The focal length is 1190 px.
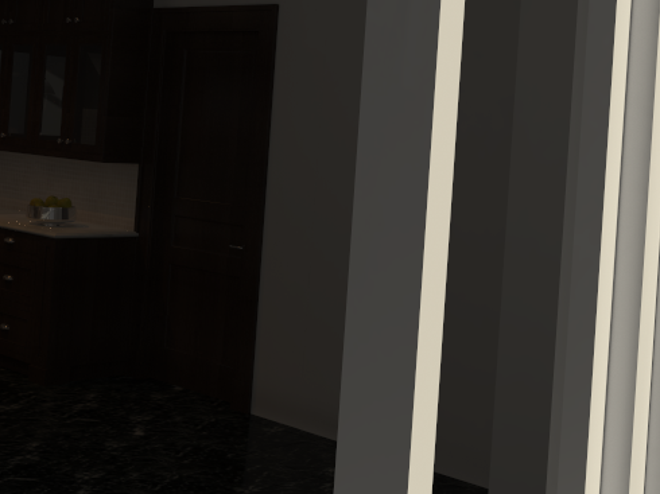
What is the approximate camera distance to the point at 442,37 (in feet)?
6.08

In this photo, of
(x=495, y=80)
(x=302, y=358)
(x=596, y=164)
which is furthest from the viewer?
(x=302, y=358)

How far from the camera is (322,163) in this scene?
6461mm

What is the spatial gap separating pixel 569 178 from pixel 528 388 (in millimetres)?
1884

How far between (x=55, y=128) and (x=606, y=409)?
5784mm

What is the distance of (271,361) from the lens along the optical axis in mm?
6775

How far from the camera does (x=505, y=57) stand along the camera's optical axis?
221 inches

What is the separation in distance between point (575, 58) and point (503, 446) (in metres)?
2.19

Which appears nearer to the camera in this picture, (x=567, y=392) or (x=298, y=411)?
(x=567, y=392)

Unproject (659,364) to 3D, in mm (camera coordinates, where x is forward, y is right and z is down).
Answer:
(2493, 678, 238)

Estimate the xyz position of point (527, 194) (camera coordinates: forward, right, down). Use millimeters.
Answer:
(4339, 719, -192)

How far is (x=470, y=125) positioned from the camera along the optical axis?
577 centimetres

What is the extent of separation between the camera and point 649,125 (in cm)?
241

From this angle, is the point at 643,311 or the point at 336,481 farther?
the point at 643,311

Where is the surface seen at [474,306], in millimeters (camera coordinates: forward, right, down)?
(5796, 697, 280)

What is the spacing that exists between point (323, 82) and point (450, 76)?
461 centimetres

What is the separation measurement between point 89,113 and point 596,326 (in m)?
5.47

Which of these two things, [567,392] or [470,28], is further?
[470,28]

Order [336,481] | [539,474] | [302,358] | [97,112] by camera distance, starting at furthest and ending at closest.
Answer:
[97,112], [302,358], [539,474], [336,481]

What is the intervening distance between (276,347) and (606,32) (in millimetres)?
4542

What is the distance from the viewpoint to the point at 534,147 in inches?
170

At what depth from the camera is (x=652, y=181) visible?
7.96 ft

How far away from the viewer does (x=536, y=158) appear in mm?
4306
